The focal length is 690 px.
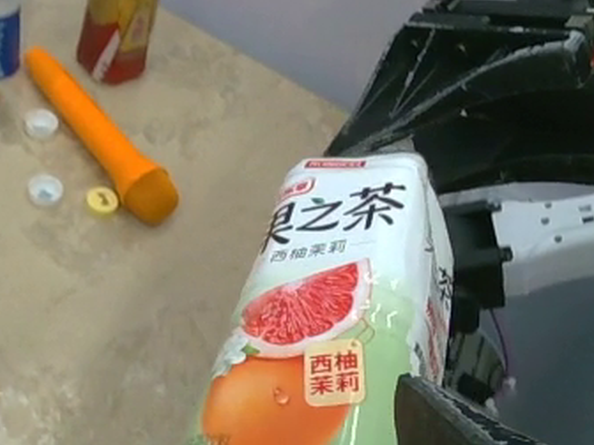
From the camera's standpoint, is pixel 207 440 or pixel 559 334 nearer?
pixel 207 440

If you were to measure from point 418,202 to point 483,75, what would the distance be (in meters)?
0.073

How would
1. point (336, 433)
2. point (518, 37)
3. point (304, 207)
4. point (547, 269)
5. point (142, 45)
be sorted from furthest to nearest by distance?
1. point (142, 45)
2. point (547, 269)
3. point (518, 37)
4. point (304, 207)
5. point (336, 433)

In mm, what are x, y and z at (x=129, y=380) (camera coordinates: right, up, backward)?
(-132, -125, -527)

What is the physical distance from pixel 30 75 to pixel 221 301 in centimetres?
30.7

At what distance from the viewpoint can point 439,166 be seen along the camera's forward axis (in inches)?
14.19

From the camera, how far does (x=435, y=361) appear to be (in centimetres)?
25.6

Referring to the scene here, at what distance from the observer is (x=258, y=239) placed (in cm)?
66.9

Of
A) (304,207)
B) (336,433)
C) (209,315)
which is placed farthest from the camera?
(209,315)

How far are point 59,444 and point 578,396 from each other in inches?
19.43

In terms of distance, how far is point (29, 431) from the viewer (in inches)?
18.56

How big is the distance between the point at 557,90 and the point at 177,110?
488mm

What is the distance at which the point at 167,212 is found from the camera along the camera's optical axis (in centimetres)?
62.1

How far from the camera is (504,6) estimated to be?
33.7 cm

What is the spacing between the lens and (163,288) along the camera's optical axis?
0.592 meters

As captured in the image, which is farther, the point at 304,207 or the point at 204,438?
the point at 304,207

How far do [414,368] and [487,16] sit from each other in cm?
18.4

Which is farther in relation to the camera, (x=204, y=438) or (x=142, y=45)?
(x=142, y=45)

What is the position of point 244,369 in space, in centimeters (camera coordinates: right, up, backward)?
(-1.8, -4.9, -22.7)

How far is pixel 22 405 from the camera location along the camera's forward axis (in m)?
0.482

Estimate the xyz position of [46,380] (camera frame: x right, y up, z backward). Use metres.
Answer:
(-0.190, -0.120, -0.501)

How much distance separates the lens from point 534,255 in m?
0.527

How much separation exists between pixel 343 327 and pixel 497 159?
0.157 metres
